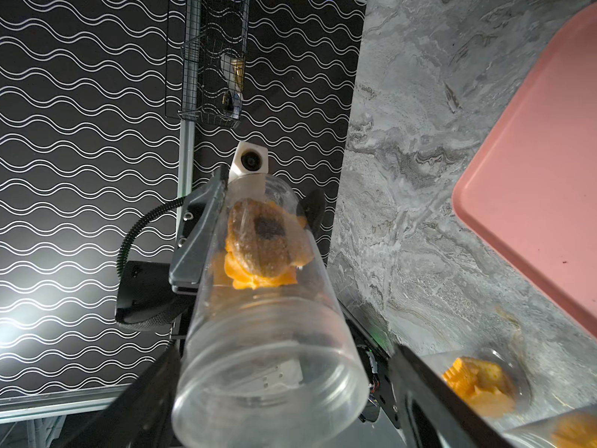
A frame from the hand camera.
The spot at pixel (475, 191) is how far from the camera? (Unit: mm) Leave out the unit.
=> 333
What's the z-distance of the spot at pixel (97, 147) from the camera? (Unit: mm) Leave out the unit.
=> 515
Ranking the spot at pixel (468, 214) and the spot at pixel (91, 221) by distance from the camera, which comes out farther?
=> spot at pixel (91, 221)
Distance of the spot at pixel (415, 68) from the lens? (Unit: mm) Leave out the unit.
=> 442
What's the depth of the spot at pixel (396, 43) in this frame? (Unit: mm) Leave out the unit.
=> 492
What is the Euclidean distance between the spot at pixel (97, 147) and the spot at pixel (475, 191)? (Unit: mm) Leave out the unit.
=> 694
